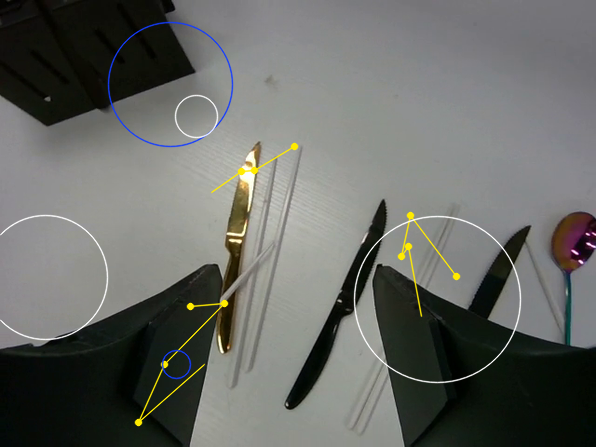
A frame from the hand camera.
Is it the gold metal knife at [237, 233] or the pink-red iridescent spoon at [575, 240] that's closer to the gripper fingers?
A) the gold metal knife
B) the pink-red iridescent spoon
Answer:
A) the gold metal knife
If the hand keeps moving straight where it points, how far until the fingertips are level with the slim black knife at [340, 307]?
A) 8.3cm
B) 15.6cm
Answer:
A) 8.3cm
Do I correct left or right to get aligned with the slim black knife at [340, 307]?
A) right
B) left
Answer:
A) right
